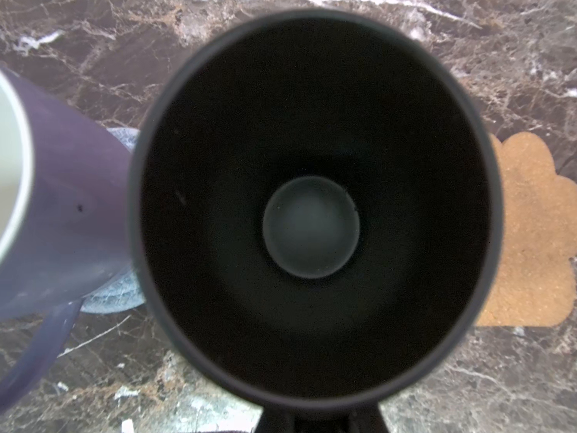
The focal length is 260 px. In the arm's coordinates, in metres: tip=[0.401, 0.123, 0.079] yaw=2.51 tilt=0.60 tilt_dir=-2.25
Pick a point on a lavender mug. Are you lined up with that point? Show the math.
Lavender mug: at (38, 166)
Going straight down, the gripper lands at: (315, 363)
Gap right in the picture ≈ -0.081 m
Gap up in the picture ≈ 0.061 m
Picture right, in the arm's axes = (cos(yaw), sin(yaw)) = (cos(2.51), sin(2.51)) = (-0.807, 0.590)
Picture up, in the arm's axes = (-sin(yaw), cos(yaw)) = (-0.590, -0.807)
Move = gap right × picture right + gap up × picture up = -0.081 × (-0.807, 0.590) + 0.061 × (-0.590, -0.807) = (0.029, -0.097) m
Target = tip + move = (0.401, 0.123) + (0.029, -0.097) = (0.430, 0.026) m
Length of the move = √(0.029² + (-0.097)²) = 0.101 m
Lined up (within 0.02 m)? 0.101 ≥ 0.02, so no
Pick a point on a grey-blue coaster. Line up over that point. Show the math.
Grey-blue coaster: at (118, 297)
Going straight down, the gripper lands at: (315, 363)
Gap right in the picture ≈ -0.115 m
Gap up in the picture ≈ 0.013 m
Picture right, in the arm's axes = (cos(yaw), sin(yaw)) = (cos(2.51), sin(2.51)) = (-0.807, 0.590)
Picture up, in the arm's axes = (-sin(yaw), cos(yaw)) = (-0.590, -0.807)
Move = gap right × picture right + gap up × picture up = -0.115 × (-0.807, 0.590) + 0.013 × (-0.590, -0.807) = (0.085, -0.078) m
Target = tip + move = (0.401, 0.123) + (0.085, -0.078) = (0.486, 0.045) m
Length of the move = √(0.085² + (-0.078)²) = 0.115 m
Already lined up (within 0.02 m)? 0.115 ≥ 0.02, so no
